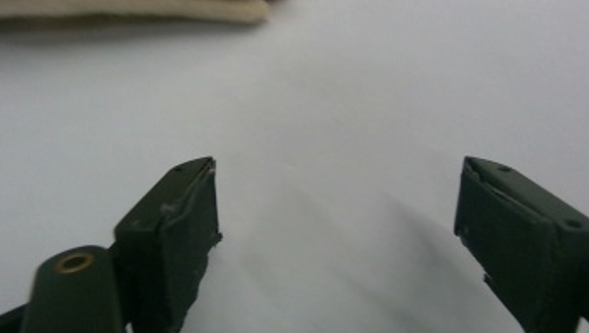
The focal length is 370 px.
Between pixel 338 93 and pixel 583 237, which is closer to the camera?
pixel 583 237

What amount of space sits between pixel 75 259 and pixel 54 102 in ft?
0.364

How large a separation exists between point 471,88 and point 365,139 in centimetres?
5.2

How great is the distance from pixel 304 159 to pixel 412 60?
6.7 cm

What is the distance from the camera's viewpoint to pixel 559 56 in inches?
6.16

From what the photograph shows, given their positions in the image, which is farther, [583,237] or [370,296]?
[370,296]

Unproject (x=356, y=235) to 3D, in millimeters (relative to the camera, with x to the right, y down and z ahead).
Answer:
(21, 23, 121)

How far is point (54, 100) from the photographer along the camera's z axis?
0.150 meters

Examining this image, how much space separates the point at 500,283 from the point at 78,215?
5.06 inches

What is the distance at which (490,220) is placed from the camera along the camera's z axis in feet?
0.268

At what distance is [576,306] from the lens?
0.065 metres

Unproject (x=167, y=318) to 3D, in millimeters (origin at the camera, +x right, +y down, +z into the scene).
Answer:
(-23, 28, 69)

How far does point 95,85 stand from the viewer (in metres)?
0.153

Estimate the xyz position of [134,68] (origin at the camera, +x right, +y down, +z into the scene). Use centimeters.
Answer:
(-6.8, -4.2, 15.7)

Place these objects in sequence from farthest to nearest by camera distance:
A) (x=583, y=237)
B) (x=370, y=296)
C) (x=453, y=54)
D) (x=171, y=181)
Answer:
(x=453, y=54) → (x=370, y=296) → (x=171, y=181) → (x=583, y=237)

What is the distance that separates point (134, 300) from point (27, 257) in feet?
0.258

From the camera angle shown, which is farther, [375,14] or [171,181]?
[375,14]

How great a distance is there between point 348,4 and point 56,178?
0.473 ft

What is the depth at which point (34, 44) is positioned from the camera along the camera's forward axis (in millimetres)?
165

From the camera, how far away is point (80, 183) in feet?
0.435

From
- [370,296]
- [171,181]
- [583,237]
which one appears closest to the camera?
[583,237]

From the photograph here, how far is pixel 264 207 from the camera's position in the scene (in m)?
0.126

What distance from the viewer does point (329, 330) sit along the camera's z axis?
0.108m
